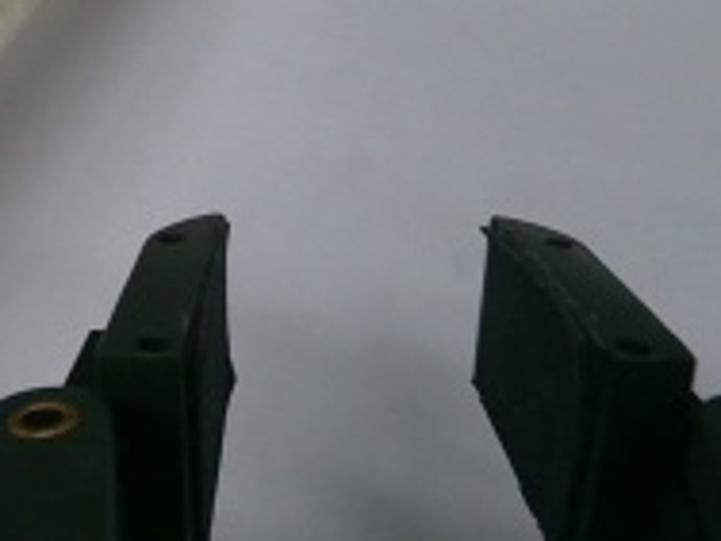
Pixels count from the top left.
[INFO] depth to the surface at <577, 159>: 17.8 centimeters
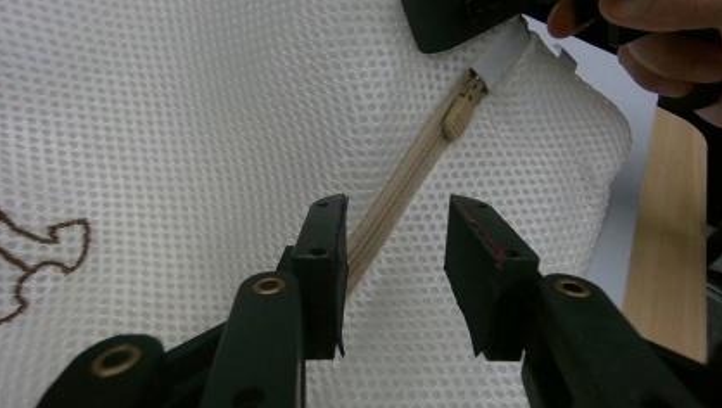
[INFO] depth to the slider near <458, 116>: 14.8 centimeters
